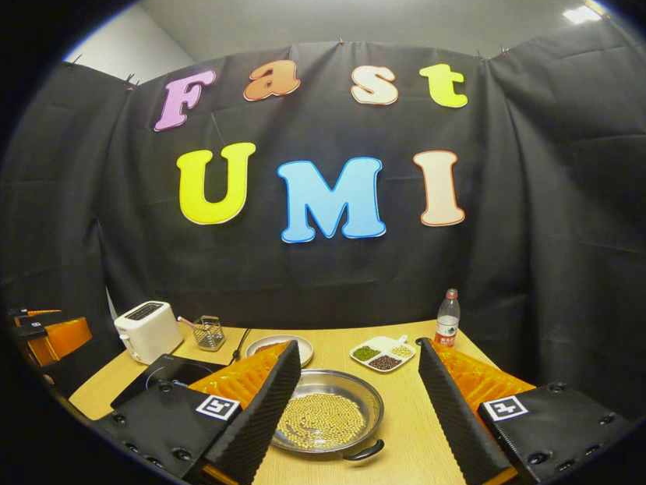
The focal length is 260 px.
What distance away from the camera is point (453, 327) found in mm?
553

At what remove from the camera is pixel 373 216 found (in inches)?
32.62

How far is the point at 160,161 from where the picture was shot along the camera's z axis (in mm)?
830

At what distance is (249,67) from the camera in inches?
30.88

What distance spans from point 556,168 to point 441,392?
99.6 centimetres

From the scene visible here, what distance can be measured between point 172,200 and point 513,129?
1.451 meters

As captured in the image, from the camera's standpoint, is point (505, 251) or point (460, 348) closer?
point (460, 348)

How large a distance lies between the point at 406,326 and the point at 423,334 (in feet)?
0.290

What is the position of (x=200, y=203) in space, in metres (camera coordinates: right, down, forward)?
(-0.456, -0.159, 0.836)

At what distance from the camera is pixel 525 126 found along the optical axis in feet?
2.222

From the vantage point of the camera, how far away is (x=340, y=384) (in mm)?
477

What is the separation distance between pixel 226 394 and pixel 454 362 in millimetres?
107

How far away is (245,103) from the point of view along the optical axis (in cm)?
80.1

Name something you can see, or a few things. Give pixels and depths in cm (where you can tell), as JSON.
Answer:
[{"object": "shallow steel pot", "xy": [330, 413], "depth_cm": 42.1}, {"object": "plastic bottle", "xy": [446, 317], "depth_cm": 56.3}, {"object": "wooden table", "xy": [408, 453]}]

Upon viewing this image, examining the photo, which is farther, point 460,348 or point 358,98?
point 358,98

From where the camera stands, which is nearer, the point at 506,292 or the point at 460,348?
the point at 460,348

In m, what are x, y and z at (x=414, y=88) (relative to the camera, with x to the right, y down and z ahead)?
(0.346, -0.726, 0.798)

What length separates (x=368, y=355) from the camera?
62.9 centimetres
